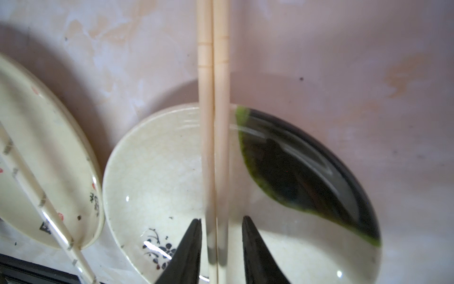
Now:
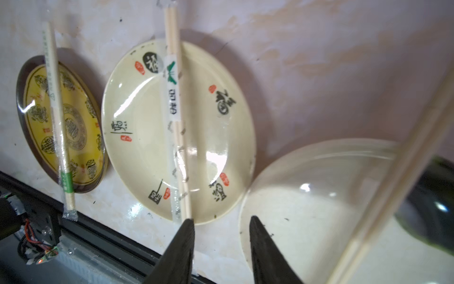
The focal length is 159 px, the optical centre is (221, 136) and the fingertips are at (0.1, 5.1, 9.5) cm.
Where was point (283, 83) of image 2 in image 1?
[102, 61]
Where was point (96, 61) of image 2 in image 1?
out of view
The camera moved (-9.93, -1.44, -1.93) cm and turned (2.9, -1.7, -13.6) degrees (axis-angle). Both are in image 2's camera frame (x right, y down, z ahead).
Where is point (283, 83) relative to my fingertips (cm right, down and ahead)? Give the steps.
In image 1: (102, 61)
Lens distortion: small
Without the rotation = (102, 61) rotated by (-2.9, 1.7, 13.6) degrees = (131, 48)
Disparity in x = 131 - 283 = -152 px
Pixels from centre = 131 - 221 = -90 px
Depth = (focal length · move right - pixels from centre · move ahead) / disparity = (159 · (-9.93) - (-90) · (-1.93)) / (-152) = (-1578.87 - 173.7) / (-152) = -1752.57 / (-152) = 11.5 cm
Right of the camera ≈ 4.5 cm
Down from the camera ≈ -3.6 cm
From the fingertips = (right, down, depth) - fingertips = (4.5, -3.6, 11.5) - (0.1, 5.1, 9.5) = (4.4, -8.7, 2.0) cm
Is that point where the fingertips would close? no
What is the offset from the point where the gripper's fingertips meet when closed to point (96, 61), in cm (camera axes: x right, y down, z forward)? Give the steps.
In image 1: out of view, so can't triangulate
Depth by eye ≈ 16.6 cm
Right of the camera ≈ -13.0 cm
Down from the camera ≈ -7.3 cm
From the fingertips = (right, down, depth) - fingertips = (-13.0, -7.3, 16.6) - (0.1, 5.1, 9.5) = (-13.1, -12.4, 7.1) cm
Is that point where the fingertips would close? no
